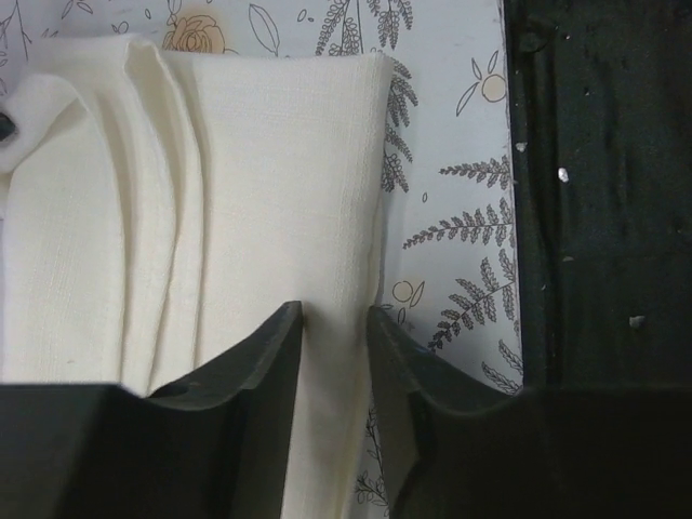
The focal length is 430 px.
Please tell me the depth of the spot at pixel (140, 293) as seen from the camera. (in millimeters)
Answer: 173
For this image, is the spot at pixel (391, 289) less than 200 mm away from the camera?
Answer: yes
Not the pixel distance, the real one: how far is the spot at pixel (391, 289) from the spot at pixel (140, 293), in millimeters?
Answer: 103
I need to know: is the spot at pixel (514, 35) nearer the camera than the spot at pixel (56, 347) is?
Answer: yes
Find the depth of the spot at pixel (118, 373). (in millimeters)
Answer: 178
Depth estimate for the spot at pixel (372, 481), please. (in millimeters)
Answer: 152
